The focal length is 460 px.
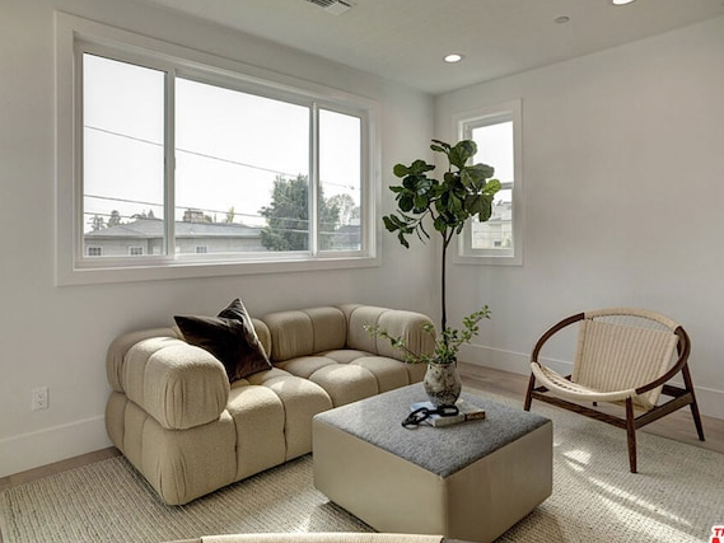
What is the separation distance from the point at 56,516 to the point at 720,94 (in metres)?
4.50

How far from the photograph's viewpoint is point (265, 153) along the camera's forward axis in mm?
3643

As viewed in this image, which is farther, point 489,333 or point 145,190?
point 489,333

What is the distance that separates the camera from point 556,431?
2.96 meters

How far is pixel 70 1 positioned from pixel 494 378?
158 inches

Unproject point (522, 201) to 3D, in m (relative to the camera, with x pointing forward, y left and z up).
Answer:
(4.20, -1.46, 0.64)

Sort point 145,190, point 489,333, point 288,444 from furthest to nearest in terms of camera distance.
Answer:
point 489,333 > point 145,190 > point 288,444

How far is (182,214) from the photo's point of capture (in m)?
3.21

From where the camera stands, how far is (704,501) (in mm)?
2125

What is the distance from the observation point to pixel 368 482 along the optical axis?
1884mm

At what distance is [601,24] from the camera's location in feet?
10.3

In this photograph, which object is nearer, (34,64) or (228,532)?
(228,532)

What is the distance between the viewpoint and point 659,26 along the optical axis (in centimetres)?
318

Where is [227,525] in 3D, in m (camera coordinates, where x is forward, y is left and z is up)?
(2.00, 0.58, -1.09)

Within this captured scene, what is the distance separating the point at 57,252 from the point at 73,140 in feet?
2.11

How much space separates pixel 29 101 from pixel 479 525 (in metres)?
3.00

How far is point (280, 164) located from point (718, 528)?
134 inches

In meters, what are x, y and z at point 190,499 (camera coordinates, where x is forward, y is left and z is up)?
(2.11, 0.78, -1.03)

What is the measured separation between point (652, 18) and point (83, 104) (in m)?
3.67

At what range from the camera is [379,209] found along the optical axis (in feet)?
14.4

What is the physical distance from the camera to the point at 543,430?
2040mm

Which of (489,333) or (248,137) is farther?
(489,333)

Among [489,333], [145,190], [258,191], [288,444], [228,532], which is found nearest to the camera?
[228,532]
